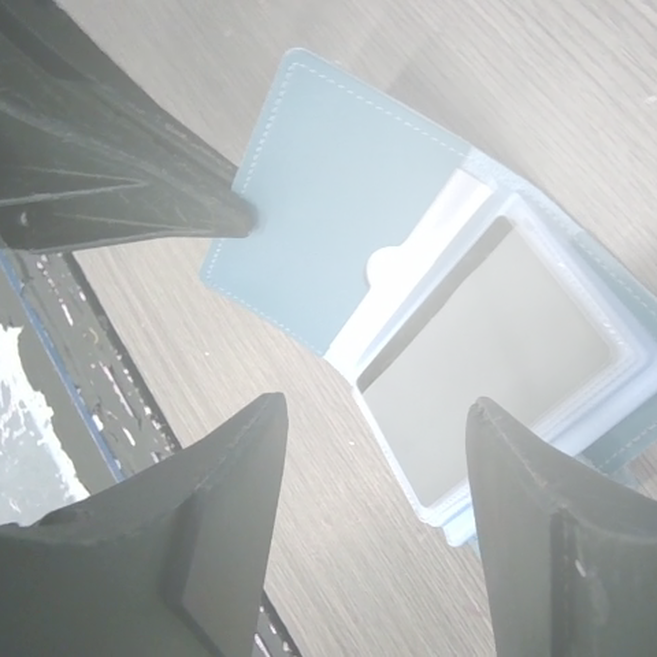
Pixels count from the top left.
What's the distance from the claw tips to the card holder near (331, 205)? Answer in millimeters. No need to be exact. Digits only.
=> 75
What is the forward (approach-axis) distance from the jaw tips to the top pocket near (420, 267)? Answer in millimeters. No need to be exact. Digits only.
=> 60
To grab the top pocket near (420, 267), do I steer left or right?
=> right
